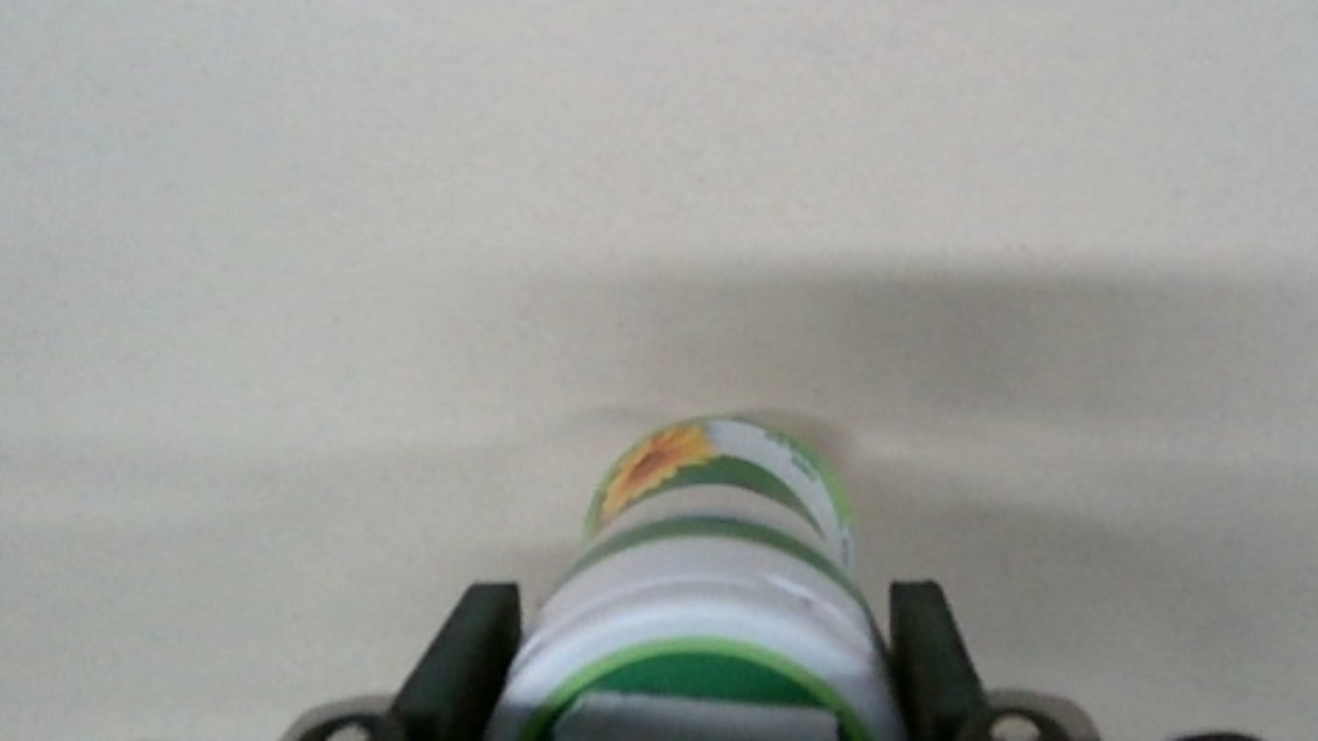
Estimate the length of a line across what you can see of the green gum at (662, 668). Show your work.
Physical span ≈ 4.5 cm
Edges: (510, 668), (888, 668)
Span in pixels = 888 − 510 = 378 px
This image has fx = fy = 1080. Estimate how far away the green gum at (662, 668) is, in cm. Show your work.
Depth = focal length × physical span / span in pixels = 1080 × 4.5 / 378 = 12.9 cm
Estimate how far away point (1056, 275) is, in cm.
22.6
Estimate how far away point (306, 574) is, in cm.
23.2
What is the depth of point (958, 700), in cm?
11.4
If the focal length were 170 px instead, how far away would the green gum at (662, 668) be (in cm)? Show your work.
Depth = focal length × physical span / span in pixels = 170 × 4.5 / 378 = 2.0 cm
